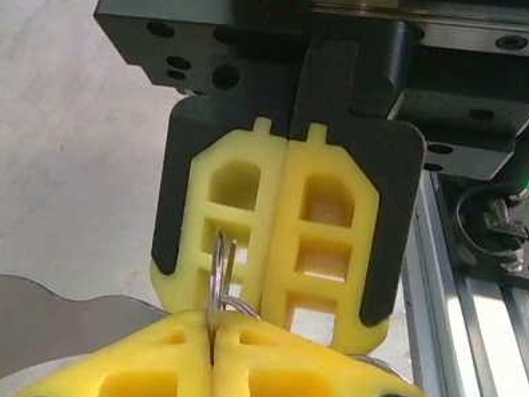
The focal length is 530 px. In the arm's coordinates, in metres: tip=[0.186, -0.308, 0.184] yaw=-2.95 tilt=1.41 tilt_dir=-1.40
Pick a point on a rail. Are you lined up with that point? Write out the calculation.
Rail: pixel (511, 356)
Where the gripper would land if lowered straight down: (213, 342)
Gap right in the picture ~ 0.194 m
Gap up in the picture ~ 0.114 m, ignoring height (the point only appears below the landing spot because of the viewpoint)
Picture right, in the arm's axes = (cos(yaw), sin(yaw)) = (cos(-2.95), sin(-2.95)) = (-0.982, -0.190)
Picture up, in the arm's axes = (-sin(yaw), cos(yaw)) = (0.190, -0.982)
Move = gap right * picture right + gap up * picture up = 0.194 * (-0.982, -0.190) + 0.114 * (0.190, -0.982) = (-0.169, -0.149) m
Goal = tip + move = (0.186, -0.308) + (-0.169, -0.149) = (0.017, -0.457) m
Length of the move = sqrt((-0.169)**2 + (-0.149)**2) = 0.225 m
Lined up (within 0.02 m)? 0.225 >= 0.02, so no
